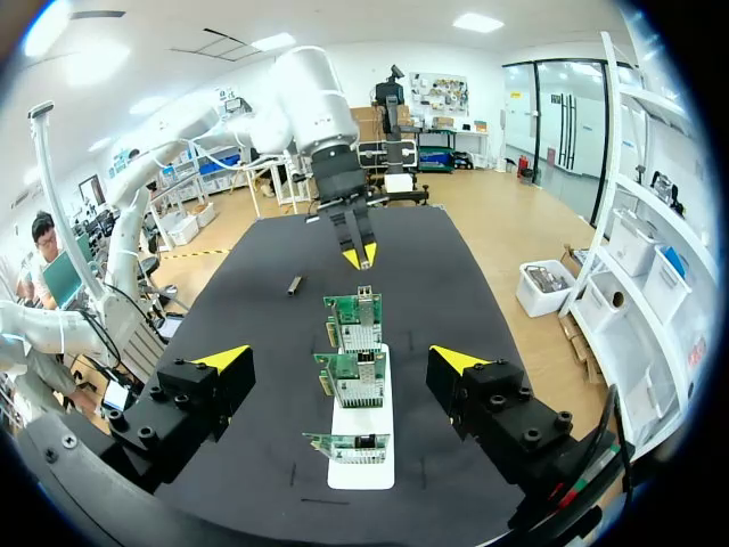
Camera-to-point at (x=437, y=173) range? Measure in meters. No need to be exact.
3.3
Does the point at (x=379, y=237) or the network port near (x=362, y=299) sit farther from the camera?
point at (x=379, y=237)
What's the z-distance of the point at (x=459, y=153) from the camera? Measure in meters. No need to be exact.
3.3
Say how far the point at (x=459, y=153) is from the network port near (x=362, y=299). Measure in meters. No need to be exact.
4.0
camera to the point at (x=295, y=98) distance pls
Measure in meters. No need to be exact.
0.3
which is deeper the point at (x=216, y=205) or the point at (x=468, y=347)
point at (x=216, y=205)
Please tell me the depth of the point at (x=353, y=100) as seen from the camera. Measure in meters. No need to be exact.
3.1
